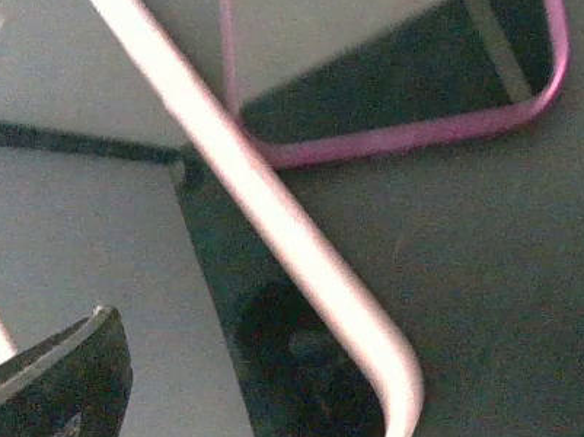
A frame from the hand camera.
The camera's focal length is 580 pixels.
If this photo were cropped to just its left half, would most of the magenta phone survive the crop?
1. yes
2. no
2.
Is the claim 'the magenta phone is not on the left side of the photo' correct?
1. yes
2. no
1.
